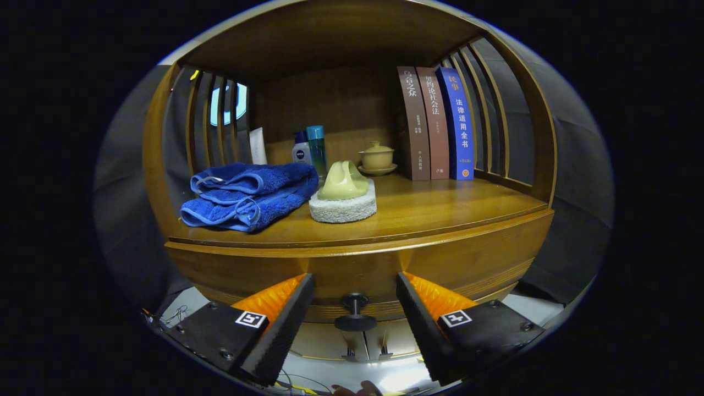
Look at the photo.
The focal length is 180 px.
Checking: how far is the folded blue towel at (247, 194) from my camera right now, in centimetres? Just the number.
18.6

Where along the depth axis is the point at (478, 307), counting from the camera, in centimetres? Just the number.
6.1

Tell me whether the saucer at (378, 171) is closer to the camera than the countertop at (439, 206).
no

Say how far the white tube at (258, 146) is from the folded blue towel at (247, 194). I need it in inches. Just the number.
9.9

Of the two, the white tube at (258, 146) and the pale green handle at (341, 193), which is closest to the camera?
pale green handle

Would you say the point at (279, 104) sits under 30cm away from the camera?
no

